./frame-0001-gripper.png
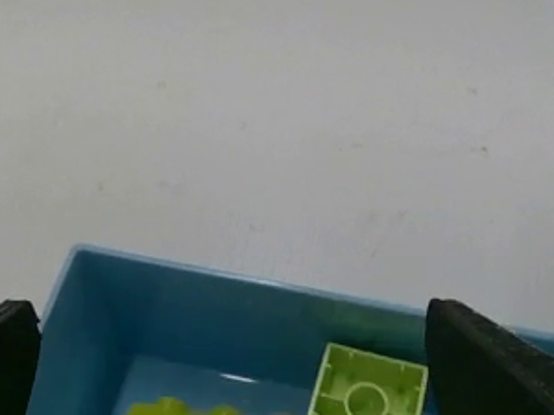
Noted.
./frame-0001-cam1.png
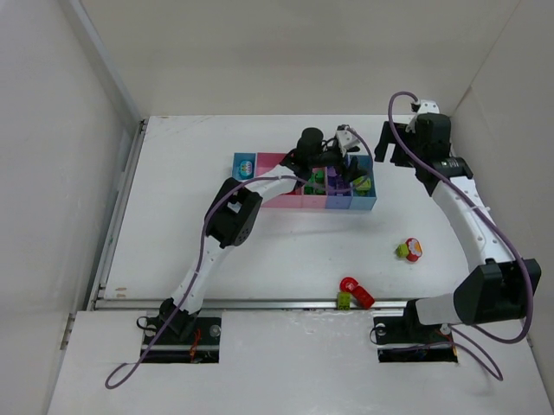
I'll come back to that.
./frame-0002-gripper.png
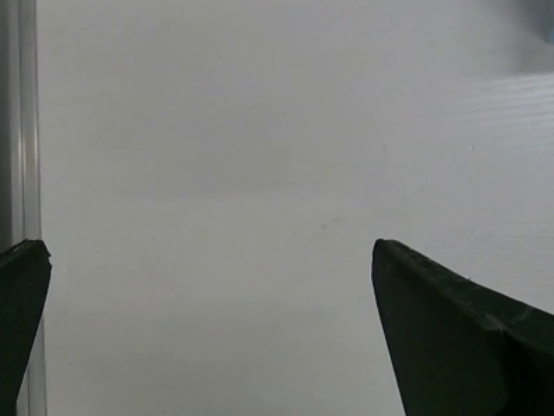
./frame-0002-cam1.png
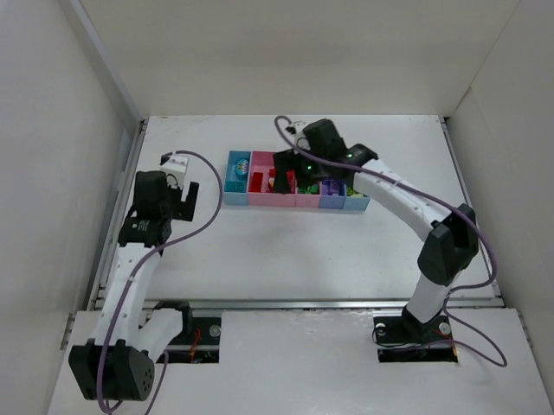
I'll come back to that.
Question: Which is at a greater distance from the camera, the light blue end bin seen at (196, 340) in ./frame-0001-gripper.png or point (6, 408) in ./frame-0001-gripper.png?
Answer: the light blue end bin seen at (196, 340) in ./frame-0001-gripper.png

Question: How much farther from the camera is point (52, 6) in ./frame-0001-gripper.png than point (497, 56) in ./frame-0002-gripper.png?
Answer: 4.1 inches

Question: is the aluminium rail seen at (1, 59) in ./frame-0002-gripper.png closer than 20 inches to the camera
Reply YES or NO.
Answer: YES

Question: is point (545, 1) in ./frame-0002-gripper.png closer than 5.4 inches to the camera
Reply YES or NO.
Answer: NO

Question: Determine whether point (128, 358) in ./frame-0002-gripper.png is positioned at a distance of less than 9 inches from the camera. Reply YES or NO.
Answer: NO

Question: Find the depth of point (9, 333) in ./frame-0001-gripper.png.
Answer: 5.3 inches

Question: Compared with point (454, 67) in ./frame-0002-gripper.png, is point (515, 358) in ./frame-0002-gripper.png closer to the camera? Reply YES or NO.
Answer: YES

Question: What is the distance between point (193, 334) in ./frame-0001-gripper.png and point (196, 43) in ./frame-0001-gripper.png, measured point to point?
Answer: 7.5 inches

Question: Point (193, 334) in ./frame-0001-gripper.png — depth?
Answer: 9.8 inches

